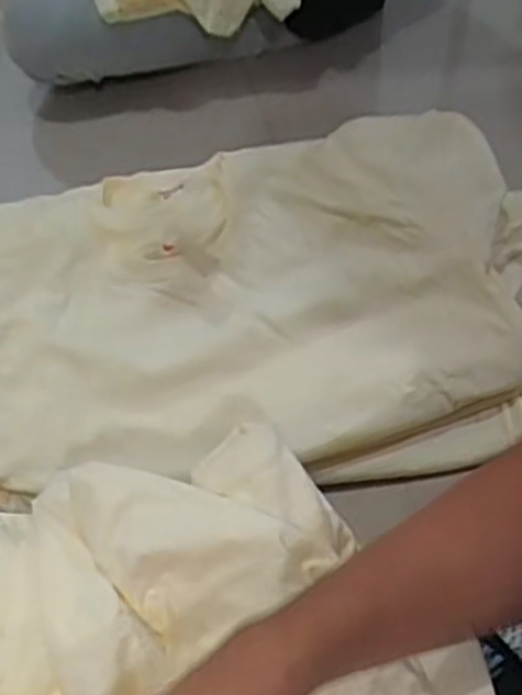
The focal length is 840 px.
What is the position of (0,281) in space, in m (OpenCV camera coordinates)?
(-0.240, -0.061, 0.772)

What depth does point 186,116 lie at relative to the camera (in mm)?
1252

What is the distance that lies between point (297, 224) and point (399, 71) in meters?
0.653

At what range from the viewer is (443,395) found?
2.498ft

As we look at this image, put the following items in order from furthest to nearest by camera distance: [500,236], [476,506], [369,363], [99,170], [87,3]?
[99,170], [87,3], [500,236], [369,363], [476,506]

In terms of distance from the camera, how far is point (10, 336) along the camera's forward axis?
0.745 meters

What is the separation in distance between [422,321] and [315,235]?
13.3cm

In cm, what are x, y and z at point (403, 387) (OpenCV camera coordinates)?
(12.7, 3.6, 76.4)

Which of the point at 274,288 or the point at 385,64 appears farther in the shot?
the point at 385,64

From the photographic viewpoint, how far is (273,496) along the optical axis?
51.2 centimetres

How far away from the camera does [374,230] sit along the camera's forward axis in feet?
2.702

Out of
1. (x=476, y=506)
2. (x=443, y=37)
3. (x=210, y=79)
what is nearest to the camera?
(x=476, y=506)

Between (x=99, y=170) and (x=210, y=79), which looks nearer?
(x=210, y=79)

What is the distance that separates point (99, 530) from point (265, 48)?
34.91 inches

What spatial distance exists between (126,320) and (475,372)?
31.9 cm

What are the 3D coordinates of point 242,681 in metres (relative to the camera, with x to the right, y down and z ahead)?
(-0.008, 0.152, 0.372)

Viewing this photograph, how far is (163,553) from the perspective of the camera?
48.5 centimetres

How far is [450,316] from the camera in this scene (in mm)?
786

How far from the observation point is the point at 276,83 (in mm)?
1248

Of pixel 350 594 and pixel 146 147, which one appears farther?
pixel 146 147

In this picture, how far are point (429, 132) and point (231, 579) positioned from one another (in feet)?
1.825

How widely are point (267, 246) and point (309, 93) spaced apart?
0.472m

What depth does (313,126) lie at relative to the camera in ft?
4.219
